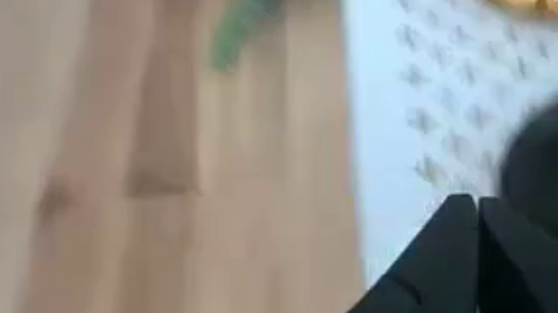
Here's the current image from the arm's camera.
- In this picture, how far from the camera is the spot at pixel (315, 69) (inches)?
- 15.1 in.
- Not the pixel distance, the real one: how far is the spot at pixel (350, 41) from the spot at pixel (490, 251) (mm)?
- 116 mm.
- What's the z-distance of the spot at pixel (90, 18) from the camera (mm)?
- 437 mm.
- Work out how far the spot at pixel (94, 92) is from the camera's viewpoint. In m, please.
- 0.401 m.
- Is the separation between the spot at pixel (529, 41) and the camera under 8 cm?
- No.
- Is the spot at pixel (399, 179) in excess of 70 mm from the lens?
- Yes.
